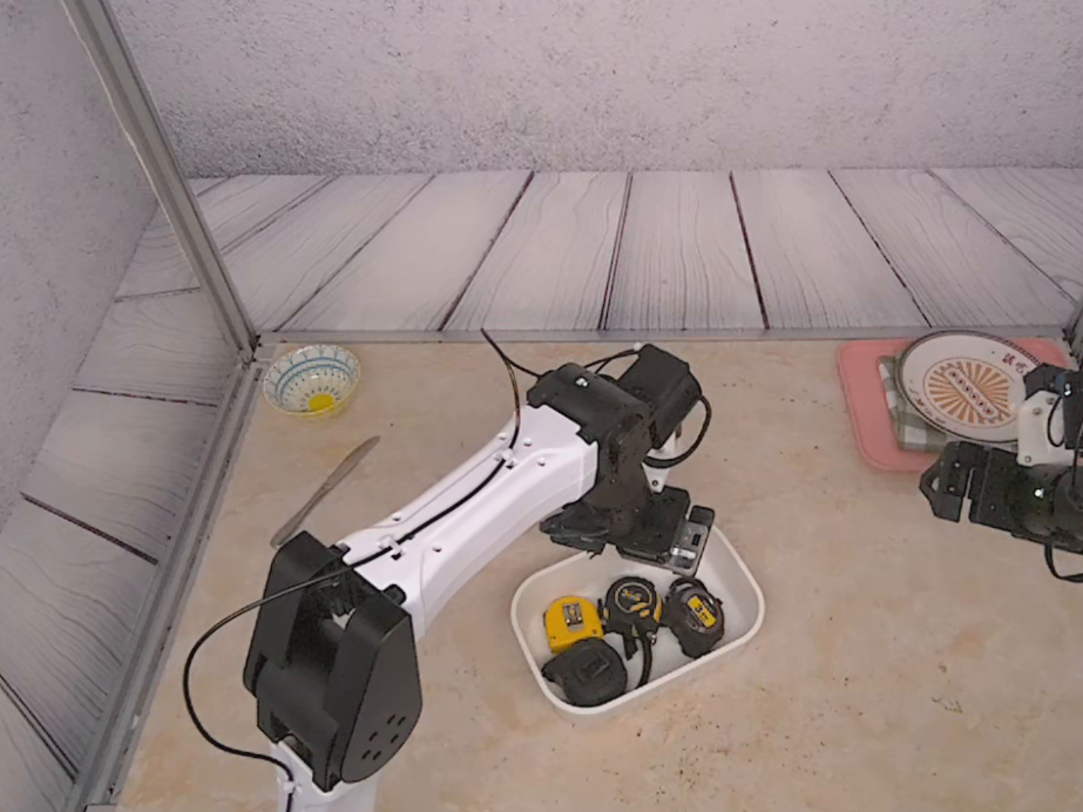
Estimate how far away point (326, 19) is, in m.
0.942
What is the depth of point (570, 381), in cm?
63.7
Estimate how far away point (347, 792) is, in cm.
55.4
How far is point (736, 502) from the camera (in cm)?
106.3
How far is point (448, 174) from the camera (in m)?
1.087
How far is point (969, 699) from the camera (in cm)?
90.4
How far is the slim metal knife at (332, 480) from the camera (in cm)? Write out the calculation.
Edge pixels: (290, 522), (375, 437)
True size ≈ 15.2 cm
Apparent size = √((375 - 290)² + (522 - 437)²) = 120 px
Focal length ≈ 890 px
Depth = focal length × true size / apparent size = 890 × 15.2 / 120 = 112.7 cm
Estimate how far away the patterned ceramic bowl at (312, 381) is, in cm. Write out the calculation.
Edge pixels: (259, 381), (364, 381)
True size ≈ 13.0 cm
Apparent size = 364 - 259 = 105 px
Depth = focal length × true size / apparent size = 890 × 13.0 / 105 = 110.2 cm
